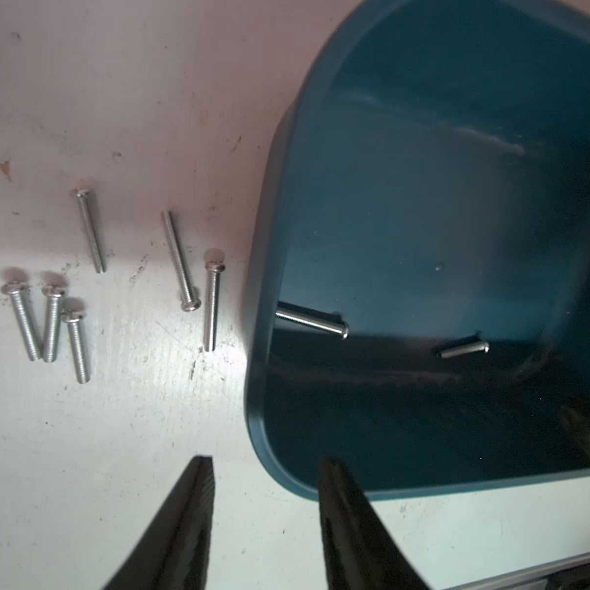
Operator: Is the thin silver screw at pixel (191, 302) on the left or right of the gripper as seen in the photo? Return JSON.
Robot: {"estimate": "left"}
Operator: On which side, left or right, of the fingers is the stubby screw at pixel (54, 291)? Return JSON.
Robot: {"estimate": "left"}
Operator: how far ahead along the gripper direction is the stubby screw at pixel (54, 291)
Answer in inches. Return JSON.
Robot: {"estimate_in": 2.3}
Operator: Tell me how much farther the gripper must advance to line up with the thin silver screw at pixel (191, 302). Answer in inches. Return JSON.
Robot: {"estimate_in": 3.0}
